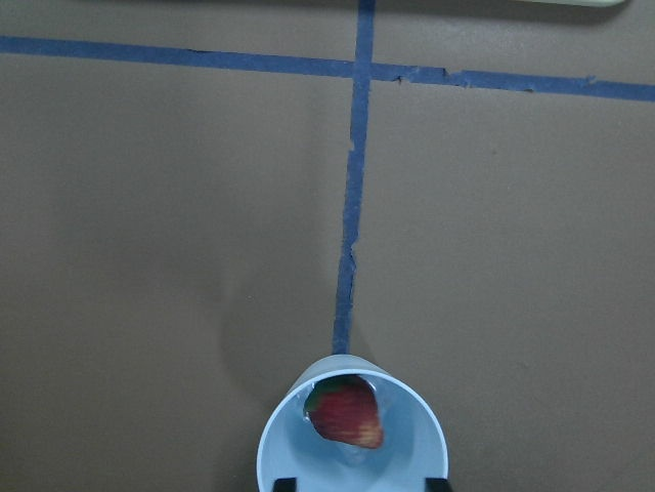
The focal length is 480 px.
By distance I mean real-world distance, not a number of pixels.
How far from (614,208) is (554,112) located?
6.6 centimetres

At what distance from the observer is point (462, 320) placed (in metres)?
0.275

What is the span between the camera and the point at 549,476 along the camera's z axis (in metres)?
0.273

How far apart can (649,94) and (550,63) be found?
0.062m

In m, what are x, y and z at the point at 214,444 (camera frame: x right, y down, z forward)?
(-0.065, 0.112, 0.272)

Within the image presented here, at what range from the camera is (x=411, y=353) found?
0.900 feet

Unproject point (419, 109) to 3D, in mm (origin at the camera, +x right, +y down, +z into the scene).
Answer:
(53, -81, 277)

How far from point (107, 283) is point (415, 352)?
7.12 inches

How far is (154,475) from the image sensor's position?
0.890ft

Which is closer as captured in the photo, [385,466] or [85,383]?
[385,466]

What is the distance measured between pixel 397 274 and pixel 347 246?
3.3 centimetres

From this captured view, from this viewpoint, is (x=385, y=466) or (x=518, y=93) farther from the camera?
(x=518, y=93)

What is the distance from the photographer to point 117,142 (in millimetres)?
275

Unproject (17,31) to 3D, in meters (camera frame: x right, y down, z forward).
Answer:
(-0.181, -0.127, 0.276)

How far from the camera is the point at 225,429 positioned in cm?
27.2

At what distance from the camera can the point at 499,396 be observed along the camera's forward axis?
27.4 centimetres

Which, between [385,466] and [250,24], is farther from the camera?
[250,24]

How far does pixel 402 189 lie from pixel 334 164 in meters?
0.042

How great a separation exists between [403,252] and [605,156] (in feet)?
0.429

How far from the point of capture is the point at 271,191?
27.6 centimetres

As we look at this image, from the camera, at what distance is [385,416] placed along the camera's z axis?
0.835ft
